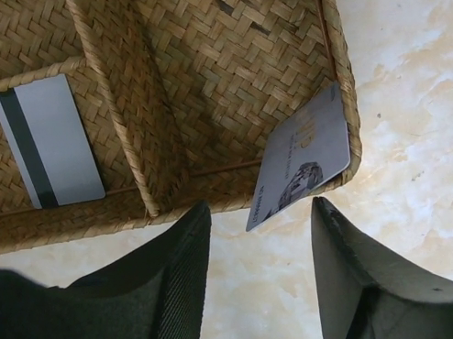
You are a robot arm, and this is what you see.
If the camera had to dodge the card at pixel (37, 110), which way should it dodge, right or left?
=> Right
To tap the card at pixel (37, 110) on the edge nearest to the gripper, which edge should the gripper aim for, left or right as seen by the camera?
=> Right
